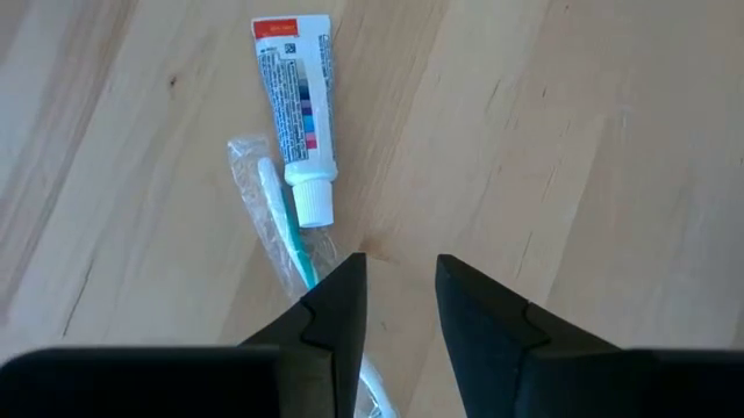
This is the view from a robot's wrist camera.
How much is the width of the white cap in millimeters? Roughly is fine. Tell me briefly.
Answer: It's about 16mm across.
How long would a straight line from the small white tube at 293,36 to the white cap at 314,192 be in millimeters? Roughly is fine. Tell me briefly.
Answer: ~77mm
